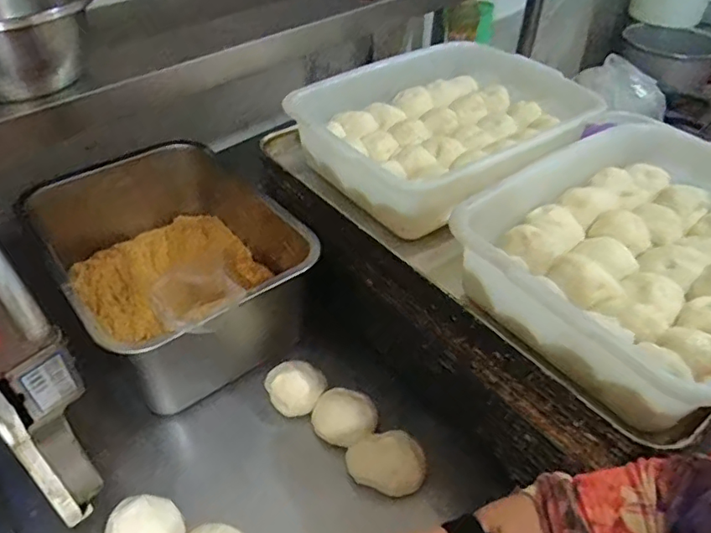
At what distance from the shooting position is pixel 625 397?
17.95 inches

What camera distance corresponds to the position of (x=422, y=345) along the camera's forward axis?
0.607 metres

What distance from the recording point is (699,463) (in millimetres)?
339

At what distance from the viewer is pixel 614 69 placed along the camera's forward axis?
1.549 meters

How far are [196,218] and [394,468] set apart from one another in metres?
0.488

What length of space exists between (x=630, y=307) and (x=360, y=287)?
0.286 meters

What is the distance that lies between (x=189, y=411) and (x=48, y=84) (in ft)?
1.306

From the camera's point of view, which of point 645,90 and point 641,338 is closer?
point 641,338

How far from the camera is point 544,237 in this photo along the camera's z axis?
0.566 m

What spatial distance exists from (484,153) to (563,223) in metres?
0.139

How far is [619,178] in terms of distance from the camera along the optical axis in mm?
649

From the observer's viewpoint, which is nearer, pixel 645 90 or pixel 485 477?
pixel 485 477

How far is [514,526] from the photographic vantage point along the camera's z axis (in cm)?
34.3

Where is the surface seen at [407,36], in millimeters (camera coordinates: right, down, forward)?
(128, -564, 1384)

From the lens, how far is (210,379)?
0.644m

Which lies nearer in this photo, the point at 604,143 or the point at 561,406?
the point at 561,406

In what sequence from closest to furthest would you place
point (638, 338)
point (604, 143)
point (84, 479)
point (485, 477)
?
point (638, 338), point (84, 479), point (485, 477), point (604, 143)

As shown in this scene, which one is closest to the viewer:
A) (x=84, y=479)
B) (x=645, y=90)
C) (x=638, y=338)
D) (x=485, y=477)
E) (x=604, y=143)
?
(x=638, y=338)

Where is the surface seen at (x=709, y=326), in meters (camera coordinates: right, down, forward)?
(0.301, 0.051, 0.480)

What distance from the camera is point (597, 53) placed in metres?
2.192

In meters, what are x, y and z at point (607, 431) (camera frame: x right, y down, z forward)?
(0.201, 0.132, 0.452)

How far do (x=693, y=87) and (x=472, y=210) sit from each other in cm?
247.9

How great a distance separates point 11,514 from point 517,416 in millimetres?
509
